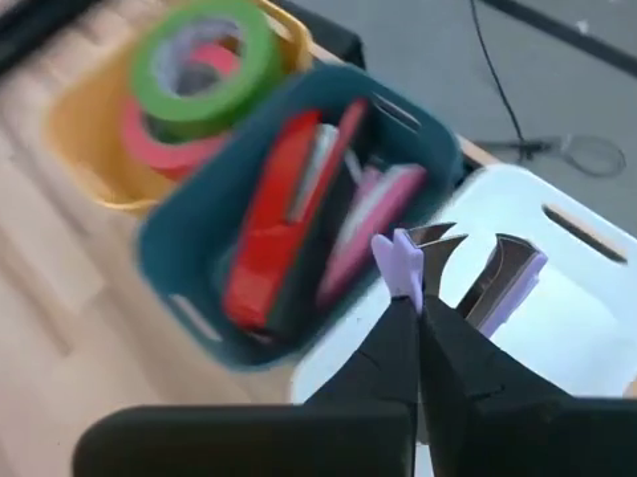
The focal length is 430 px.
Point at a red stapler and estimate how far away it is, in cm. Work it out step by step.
Pixel: (305, 187)
Opposite edges: (252, 200), (339, 228)
Apparent size = sqrt((339 - 252)^2 + (228 - 200)^2) = 91 px
Physical size: about 6.1 cm
Distance from the camera = focal length * physical size / apparent size = 430 * 6.1 / 91 = 28.8 cm
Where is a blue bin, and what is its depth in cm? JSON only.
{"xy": [190, 227], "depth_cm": 31.4}
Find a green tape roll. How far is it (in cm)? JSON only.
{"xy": [199, 114], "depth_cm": 31.3}
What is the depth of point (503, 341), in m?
0.290
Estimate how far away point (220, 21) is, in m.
0.347
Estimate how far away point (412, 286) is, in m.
0.111
